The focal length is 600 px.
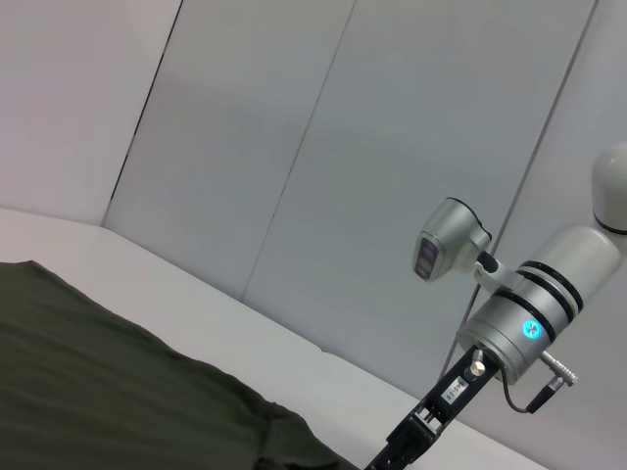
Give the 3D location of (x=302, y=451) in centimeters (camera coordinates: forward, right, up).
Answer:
(52.6, -0.4, -18.7)

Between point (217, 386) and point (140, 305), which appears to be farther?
point (140, 305)

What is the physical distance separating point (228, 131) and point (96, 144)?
0.258 m

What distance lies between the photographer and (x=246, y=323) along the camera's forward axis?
36.53 inches

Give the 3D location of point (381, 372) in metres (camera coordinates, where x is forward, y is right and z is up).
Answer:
(0.917, 0.114, -0.205)

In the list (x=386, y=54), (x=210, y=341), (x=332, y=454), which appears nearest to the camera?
(x=332, y=454)

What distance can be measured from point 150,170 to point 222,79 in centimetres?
23.1

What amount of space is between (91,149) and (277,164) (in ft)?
1.204

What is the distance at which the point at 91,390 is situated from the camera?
1.658 feet

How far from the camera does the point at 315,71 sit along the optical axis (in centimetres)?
103.1

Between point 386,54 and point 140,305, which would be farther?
point 386,54

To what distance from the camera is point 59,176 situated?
110.3cm

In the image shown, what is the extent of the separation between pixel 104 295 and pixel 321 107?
47.7cm

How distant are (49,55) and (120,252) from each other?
350 mm

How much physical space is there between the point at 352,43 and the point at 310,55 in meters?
0.079

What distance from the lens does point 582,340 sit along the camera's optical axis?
79.0cm

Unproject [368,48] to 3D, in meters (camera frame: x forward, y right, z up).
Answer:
(0.987, 0.102, 0.314)

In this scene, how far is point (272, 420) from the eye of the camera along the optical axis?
0.568m

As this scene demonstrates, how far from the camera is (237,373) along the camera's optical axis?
2.258 feet

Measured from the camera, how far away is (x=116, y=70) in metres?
1.115

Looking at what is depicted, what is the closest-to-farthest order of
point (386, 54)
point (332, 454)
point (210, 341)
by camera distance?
point (332, 454), point (210, 341), point (386, 54)

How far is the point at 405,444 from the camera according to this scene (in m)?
0.484

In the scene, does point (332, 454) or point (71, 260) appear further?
point (71, 260)
